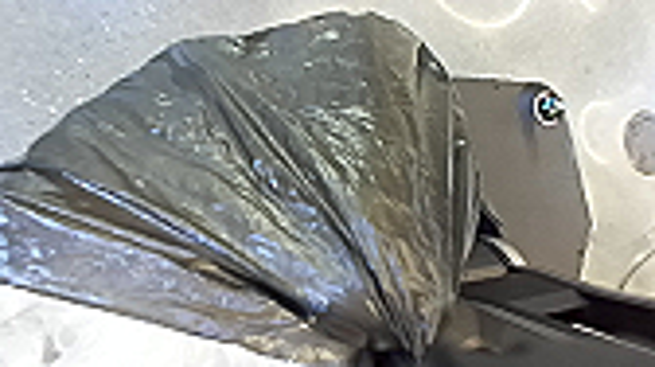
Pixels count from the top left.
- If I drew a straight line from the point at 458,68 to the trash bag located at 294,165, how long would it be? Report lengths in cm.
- 89.5 centimetres
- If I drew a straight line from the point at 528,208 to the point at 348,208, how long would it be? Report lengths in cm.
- 52.0 centimetres
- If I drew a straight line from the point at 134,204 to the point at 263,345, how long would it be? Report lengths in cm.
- 8.4 centimetres
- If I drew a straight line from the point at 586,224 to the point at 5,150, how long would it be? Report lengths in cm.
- 96.1 centimetres
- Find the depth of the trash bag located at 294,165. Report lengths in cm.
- 14.2 centimetres
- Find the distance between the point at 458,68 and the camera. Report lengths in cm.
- 91.3 centimetres
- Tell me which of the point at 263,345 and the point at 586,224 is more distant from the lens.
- The point at 586,224
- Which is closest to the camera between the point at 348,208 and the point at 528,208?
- The point at 348,208
